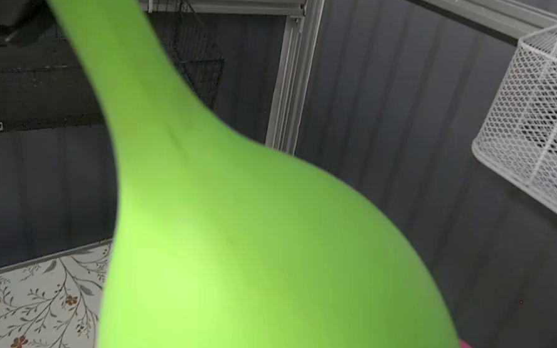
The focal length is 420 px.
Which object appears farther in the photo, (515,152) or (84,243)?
(84,243)

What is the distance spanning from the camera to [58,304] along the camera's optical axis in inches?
24.27

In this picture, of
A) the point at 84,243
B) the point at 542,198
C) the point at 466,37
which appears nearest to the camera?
the point at 542,198

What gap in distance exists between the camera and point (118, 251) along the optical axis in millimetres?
67

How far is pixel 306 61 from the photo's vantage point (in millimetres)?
777

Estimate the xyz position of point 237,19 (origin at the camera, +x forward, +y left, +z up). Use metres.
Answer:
(0.688, 0.069, 0.243)

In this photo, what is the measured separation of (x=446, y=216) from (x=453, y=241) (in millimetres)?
34

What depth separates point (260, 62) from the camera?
0.760 meters

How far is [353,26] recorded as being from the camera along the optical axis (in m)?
0.669

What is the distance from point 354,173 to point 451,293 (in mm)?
237

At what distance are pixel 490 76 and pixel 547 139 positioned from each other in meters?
0.186

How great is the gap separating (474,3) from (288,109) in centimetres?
42.1

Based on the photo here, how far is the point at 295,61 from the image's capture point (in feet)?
2.548

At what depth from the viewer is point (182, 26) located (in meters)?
0.631

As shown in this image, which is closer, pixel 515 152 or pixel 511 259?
pixel 515 152

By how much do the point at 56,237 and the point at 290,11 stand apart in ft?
1.747

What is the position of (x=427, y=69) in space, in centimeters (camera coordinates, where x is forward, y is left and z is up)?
(56.8, -20.7, 13.7)

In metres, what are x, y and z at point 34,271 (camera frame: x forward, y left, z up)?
(0.653, 0.359, -0.132)

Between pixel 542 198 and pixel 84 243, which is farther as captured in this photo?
pixel 84 243

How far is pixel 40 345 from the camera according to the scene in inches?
22.38

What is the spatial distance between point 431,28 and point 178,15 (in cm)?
36.2

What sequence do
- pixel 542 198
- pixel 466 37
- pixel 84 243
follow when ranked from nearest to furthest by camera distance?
1. pixel 542 198
2. pixel 466 37
3. pixel 84 243

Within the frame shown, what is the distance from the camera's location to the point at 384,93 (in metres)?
0.642
